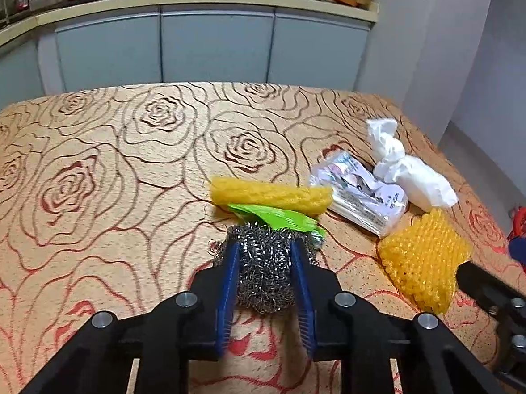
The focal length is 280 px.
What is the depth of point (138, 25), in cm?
68.5
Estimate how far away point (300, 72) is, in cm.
93.9
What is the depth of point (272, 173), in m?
0.238
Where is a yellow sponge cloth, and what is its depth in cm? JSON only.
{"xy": [310, 201], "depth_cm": 17.4}
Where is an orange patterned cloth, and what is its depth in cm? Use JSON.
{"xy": [77, 207], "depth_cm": 18.2}
